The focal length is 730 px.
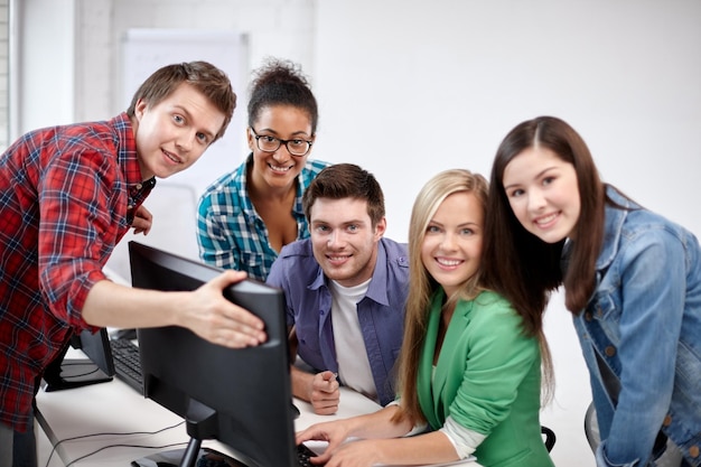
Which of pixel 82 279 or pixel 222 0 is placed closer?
pixel 82 279

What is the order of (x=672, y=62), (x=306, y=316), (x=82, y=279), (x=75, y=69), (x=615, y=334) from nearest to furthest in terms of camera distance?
(x=82, y=279) < (x=615, y=334) < (x=306, y=316) < (x=672, y=62) < (x=75, y=69)

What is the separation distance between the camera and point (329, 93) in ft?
11.2

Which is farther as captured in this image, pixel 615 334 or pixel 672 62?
pixel 672 62

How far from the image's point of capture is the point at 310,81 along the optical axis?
3.52 m

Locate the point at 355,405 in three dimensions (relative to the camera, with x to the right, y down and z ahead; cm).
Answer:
(1, 42, 178)

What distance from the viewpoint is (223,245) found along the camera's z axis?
2.32 m

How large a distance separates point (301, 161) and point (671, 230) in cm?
113

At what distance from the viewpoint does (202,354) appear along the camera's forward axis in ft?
3.96

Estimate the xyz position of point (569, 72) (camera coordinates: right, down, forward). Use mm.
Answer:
(897, -661, 3008)

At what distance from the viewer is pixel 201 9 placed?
11.9 ft

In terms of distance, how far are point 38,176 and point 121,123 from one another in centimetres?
20

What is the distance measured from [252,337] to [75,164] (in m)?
0.46

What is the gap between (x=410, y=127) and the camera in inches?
130

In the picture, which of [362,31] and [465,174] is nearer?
[465,174]

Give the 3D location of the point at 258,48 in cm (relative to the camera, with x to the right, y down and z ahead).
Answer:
(-45, -91, 361)

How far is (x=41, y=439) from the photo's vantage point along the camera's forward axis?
2.01 m

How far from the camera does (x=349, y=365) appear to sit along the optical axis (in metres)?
1.92

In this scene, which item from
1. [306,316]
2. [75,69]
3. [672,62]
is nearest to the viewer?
[306,316]

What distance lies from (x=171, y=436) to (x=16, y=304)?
43cm

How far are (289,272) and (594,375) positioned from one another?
2.66 ft

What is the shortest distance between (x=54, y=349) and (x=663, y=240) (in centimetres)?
117

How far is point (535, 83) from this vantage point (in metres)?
3.06
